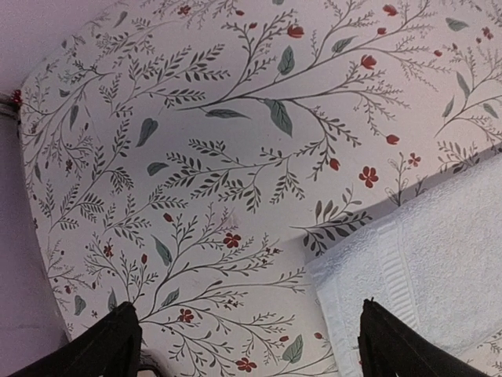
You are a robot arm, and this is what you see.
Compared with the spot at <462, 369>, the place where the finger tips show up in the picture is higher.
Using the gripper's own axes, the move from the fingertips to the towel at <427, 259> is 15.5 centimeters right, 5.3 centimeters down and 8.2 centimeters forward.
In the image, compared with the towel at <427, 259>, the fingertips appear lower.
